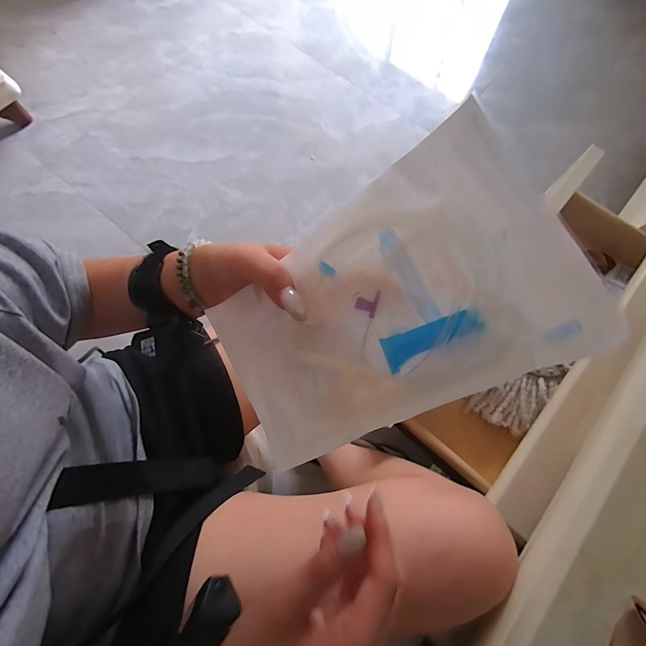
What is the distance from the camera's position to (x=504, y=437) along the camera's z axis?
0.554 meters

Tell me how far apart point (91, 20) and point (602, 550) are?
5.754 feet

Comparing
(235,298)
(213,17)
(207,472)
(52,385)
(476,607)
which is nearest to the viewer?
(235,298)

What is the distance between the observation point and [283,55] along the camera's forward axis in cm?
108.0

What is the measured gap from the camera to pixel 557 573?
0.291 meters

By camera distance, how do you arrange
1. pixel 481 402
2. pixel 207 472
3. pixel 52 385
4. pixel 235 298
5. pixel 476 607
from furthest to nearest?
pixel 481 402, pixel 207 472, pixel 476 607, pixel 52 385, pixel 235 298

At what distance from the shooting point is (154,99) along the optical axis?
1038mm

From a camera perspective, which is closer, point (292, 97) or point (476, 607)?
point (476, 607)

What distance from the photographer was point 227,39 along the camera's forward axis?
42.94 inches

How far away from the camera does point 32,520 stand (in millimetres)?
243

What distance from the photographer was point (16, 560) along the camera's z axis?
221mm

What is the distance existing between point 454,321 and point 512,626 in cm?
30.4

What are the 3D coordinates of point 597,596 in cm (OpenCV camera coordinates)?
(22.2, 22.1, 27.6)

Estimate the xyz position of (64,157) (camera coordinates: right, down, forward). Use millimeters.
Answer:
(-746, -476, 986)

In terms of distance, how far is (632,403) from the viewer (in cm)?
34.7

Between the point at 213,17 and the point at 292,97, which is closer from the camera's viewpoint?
the point at 292,97

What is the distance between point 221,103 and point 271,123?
0.178 metres

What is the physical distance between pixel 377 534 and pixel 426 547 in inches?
5.53

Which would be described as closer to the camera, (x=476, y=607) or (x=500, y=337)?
(x=500, y=337)

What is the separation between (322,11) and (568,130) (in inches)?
34.78

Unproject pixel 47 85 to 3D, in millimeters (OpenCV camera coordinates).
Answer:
(-839, -723, 1041)

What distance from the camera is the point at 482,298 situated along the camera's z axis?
0.154 m

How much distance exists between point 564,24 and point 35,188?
1737mm
